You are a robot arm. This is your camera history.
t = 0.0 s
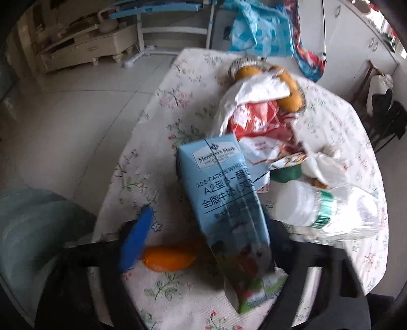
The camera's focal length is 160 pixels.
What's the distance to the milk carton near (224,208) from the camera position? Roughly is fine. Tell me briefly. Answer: It's about 9 centimetres away.
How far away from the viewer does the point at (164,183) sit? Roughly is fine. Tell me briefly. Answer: Its depth is about 14 centimetres.
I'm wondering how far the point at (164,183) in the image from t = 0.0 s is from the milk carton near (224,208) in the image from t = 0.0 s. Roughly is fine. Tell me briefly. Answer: I get 7 centimetres.
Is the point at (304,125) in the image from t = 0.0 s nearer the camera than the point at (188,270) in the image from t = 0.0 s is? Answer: no
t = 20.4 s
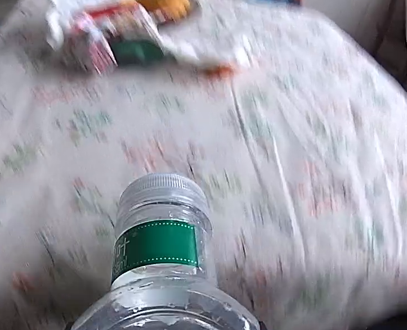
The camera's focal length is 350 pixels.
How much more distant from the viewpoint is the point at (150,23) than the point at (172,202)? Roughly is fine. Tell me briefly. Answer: I'd say 16 centimetres.
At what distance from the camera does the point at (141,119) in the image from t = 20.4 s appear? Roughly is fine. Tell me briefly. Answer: Depth: 26 centimetres.
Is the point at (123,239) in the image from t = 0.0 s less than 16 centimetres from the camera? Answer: yes
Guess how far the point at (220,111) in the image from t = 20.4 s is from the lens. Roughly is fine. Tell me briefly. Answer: The camera is 28 centimetres from the point at (220,111) in the image from t = 20.4 s.
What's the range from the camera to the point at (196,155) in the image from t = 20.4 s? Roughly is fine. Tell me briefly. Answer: That's 24 centimetres.
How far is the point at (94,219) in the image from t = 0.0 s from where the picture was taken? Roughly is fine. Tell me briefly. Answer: The camera is 40 centimetres from the point at (94,219) in the image from t = 0.0 s.
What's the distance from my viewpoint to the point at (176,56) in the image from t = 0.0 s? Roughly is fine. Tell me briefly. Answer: The point at (176,56) in the image from t = 0.0 s sits about 105 centimetres away.
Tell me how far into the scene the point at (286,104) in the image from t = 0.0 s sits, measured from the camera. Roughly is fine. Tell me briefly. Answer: Depth: 19 centimetres.
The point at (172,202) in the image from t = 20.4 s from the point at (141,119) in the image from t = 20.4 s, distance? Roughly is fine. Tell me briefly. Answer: 14 centimetres or so.
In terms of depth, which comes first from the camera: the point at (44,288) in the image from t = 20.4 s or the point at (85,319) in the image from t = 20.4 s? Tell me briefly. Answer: The point at (85,319) in the image from t = 20.4 s, I think.
